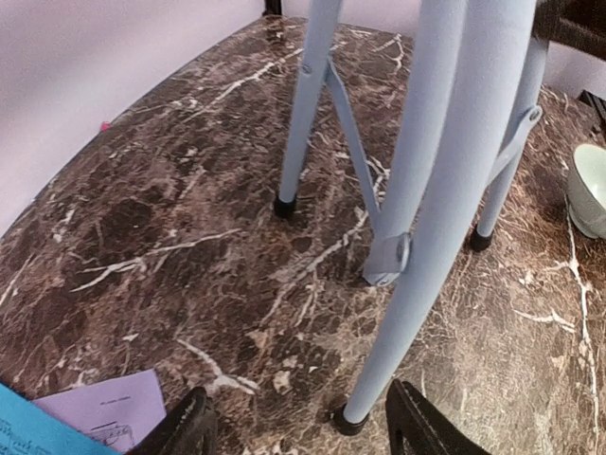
Measured from the camera, point column 131, row 325 is 229mm away.
The distance between the camera and point column 557, row 357 comes out to 189mm.
The vector from point column 311, row 93 to point column 131, row 325 has a length of 215mm.
Between point column 311, row 93 and point column 500, row 205, the more distant from the lens is point column 500, row 205.
The vector from point column 500, row 205 to point column 138, row 293 has a length of 292mm.
The distance of point column 557, row 357 from point column 193, row 94 is about 514mm.
The camera sees point column 138, row 293 at a depth of 246mm.
The difference in camera distance, point column 193, row 94 minus point column 121, row 330, is 189mm.
